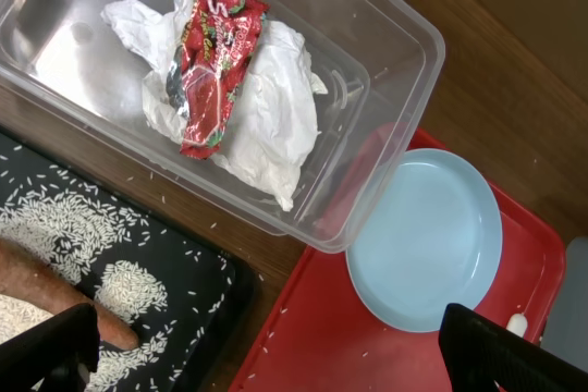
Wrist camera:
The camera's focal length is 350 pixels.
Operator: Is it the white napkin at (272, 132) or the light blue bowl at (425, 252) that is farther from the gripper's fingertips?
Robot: The light blue bowl
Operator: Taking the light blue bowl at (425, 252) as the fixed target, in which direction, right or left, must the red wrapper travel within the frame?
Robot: Right
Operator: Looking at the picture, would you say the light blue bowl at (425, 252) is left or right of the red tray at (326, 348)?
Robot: Right
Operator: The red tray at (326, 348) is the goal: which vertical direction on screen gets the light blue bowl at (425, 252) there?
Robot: Down
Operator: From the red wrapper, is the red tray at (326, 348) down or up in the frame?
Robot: Down
